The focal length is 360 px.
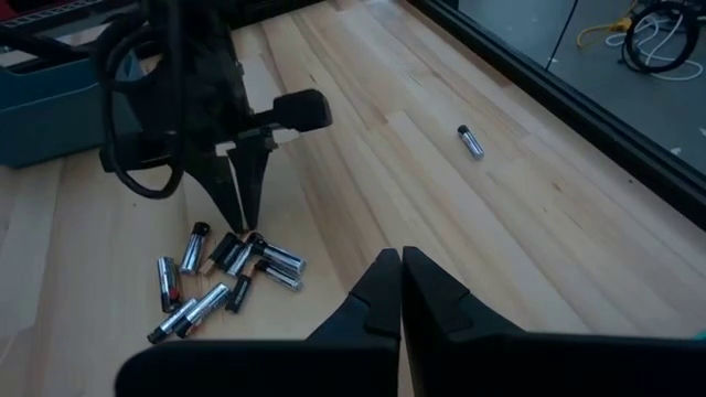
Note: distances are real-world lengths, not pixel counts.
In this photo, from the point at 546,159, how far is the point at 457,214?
10.9 cm

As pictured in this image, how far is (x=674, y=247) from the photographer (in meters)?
0.273

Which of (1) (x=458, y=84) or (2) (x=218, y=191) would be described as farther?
(1) (x=458, y=84)

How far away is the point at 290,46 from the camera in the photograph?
0.530 meters

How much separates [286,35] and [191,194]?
0.312 m

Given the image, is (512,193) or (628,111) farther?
(628,111)

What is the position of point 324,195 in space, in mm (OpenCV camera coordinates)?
(-30, -4, 347)

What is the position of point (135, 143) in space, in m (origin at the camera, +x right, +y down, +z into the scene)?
(-0.172, -0.043, 0.277)

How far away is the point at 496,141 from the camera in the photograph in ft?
1.191

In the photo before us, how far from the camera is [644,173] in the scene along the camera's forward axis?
1.012 ft

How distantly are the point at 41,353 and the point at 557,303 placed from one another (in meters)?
0.400

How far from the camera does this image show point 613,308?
0.827 feet

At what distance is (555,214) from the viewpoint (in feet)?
0.997

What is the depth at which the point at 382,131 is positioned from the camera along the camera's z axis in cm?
39.3

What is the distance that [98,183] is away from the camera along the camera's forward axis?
1.305ft

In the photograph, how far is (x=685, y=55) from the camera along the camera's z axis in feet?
4.985

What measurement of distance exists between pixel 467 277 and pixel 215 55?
250mm

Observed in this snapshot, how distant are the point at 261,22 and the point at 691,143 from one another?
1640 millimetres

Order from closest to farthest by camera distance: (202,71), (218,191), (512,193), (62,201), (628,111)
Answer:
(202,71) < (218,191) < (512,193) < (62,201) < (628,111)

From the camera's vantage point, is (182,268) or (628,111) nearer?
(182,268)

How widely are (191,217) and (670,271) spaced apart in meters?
0.404

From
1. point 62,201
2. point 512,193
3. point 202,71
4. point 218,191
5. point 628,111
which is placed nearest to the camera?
point 202,71

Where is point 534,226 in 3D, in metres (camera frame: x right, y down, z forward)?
(0.149, 0.022, 0.299)
